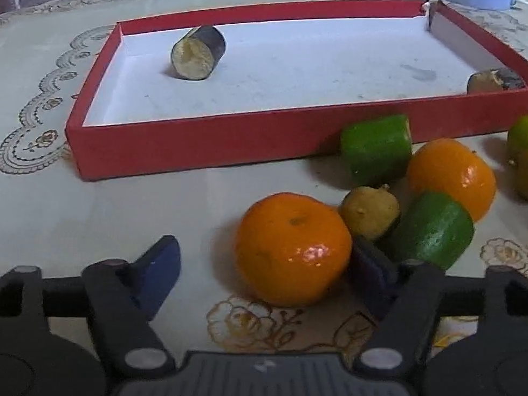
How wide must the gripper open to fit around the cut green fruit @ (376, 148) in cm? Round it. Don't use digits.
Three centimetres.
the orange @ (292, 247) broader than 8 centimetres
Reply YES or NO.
NO.
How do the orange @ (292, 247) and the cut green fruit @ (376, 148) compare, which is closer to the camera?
The orange.
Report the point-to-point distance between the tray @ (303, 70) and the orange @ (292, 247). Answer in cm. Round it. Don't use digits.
Twenty centimetres.
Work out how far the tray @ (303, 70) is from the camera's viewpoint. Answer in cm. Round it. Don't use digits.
Thirty-one centimetres.
